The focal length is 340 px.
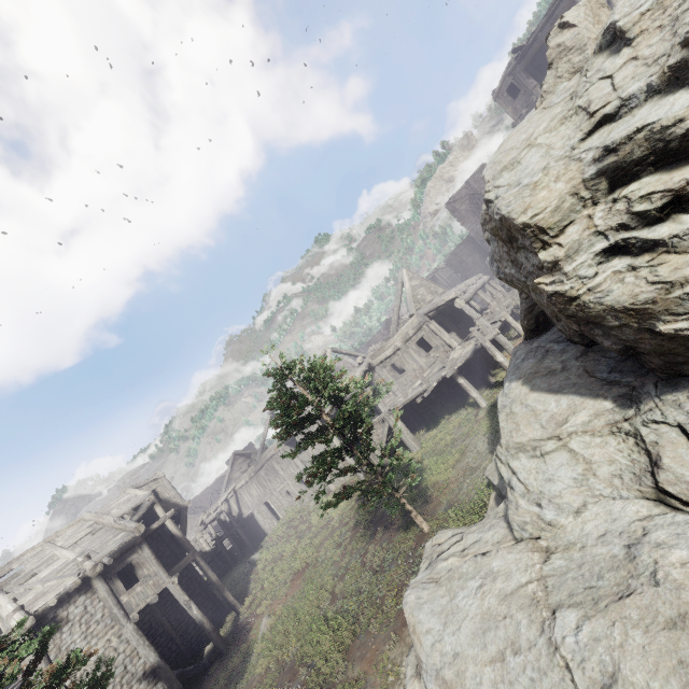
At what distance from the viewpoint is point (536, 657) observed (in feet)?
13.1

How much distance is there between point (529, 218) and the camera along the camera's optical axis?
441cm

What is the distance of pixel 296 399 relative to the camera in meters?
12.6

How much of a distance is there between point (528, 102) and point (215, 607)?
1600 inches

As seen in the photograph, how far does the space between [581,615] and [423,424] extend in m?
17.6

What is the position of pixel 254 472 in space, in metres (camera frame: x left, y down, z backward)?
(8.33, 11.82, -31.92)

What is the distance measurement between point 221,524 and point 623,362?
3678cm

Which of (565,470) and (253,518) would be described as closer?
(565,470)

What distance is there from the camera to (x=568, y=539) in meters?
4.97

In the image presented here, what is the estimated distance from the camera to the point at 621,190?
12.8 feet

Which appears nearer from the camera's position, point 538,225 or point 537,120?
point 538,225

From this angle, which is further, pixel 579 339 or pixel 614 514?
pixel 579 339

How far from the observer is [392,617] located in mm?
9234

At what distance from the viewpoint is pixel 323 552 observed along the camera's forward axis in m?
17.6

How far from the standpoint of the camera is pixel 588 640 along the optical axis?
364 cm

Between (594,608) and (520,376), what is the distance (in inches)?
157

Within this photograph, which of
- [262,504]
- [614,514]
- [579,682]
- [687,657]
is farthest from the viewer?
[262,504]

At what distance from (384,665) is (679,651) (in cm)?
726

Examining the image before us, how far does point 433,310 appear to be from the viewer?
19.4m

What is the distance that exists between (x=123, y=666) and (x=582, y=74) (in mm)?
23322

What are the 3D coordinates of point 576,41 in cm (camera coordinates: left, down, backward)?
(-309, -404, -459)

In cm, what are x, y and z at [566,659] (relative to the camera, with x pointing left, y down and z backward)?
(-239, 339, -371)

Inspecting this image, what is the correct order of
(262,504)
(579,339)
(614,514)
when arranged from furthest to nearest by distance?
(262,504) → (579,339) → (614,514)
